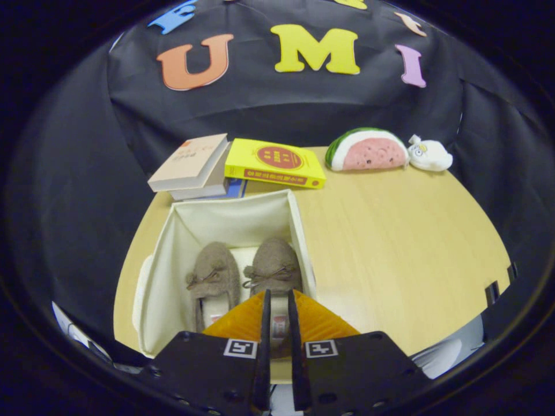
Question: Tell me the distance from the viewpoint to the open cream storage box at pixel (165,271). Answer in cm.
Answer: 20.0 cm

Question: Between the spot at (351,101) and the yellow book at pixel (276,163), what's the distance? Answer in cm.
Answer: 53.4 cm

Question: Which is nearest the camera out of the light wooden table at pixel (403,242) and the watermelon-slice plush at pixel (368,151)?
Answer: The light wooden table

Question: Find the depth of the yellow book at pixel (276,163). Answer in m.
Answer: 0.476 m

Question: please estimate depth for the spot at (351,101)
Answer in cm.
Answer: 63.5 cm

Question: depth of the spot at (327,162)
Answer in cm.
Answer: 55.3 cm

